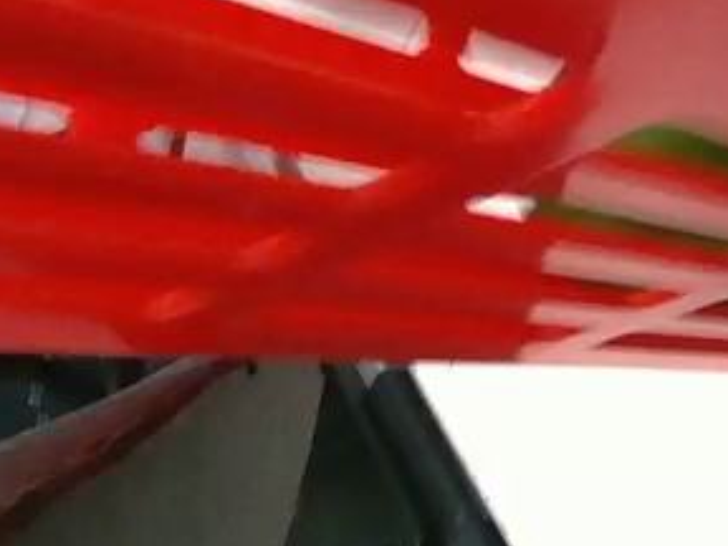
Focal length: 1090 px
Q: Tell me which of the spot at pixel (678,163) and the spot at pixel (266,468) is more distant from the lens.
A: The spot at pixel (266,468).
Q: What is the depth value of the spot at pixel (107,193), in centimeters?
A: 8.6 cm.
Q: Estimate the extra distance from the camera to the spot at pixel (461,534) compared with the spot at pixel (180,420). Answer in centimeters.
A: 19.9 cm.
